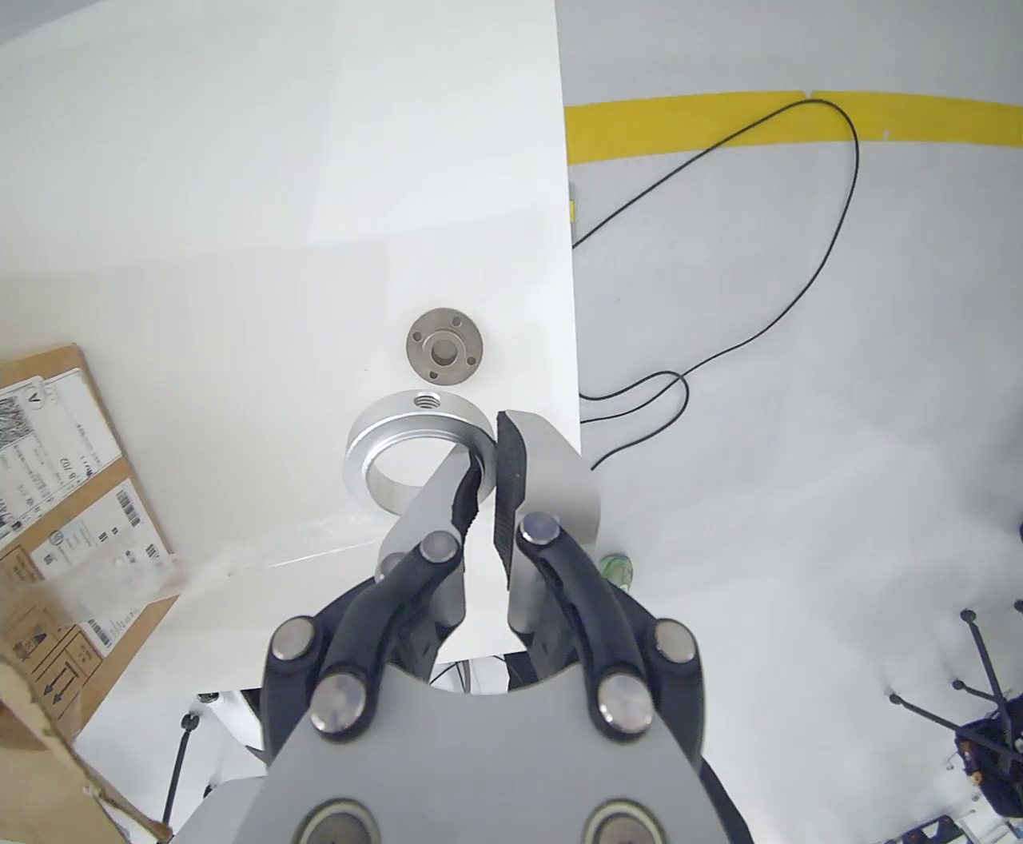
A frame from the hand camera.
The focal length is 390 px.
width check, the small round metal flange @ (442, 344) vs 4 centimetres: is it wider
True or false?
True
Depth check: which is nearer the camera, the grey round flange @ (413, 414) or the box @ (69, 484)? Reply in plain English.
The grey round flange is the nearer one.
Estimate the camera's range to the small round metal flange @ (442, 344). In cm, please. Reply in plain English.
27.4 centimetres, roughly.
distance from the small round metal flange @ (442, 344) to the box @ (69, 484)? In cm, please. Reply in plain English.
Approximately 27.1 centimetres.
